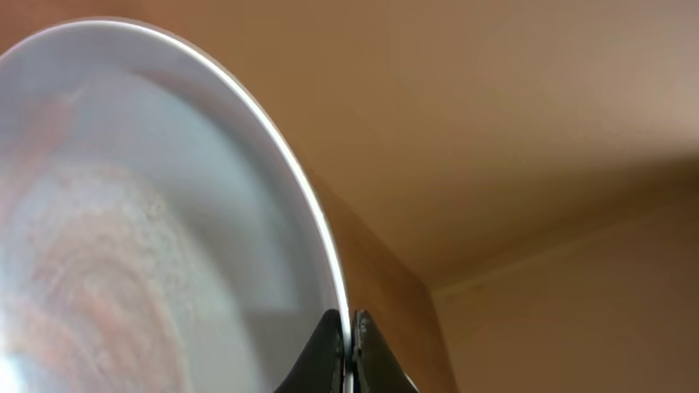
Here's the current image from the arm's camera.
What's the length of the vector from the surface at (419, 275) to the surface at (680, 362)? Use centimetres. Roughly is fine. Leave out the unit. 49
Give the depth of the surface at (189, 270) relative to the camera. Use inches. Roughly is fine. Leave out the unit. 5
